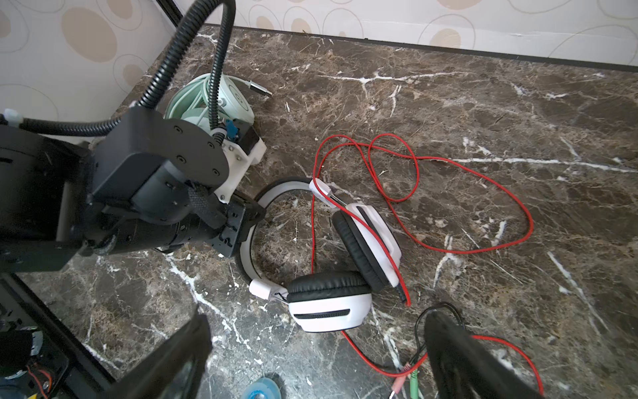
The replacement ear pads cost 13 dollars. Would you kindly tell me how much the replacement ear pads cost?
The replacement ear pads cost 13 dollars.
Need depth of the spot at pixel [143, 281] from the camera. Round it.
Approximately 0.39 m
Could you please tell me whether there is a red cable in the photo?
Yes, there is a red cable in the photo.
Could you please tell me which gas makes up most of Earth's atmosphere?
Nitrogen.
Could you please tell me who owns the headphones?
Sorry, the photo can't tell.
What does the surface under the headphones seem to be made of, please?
It seems to be made of marble or a similar veined stone.
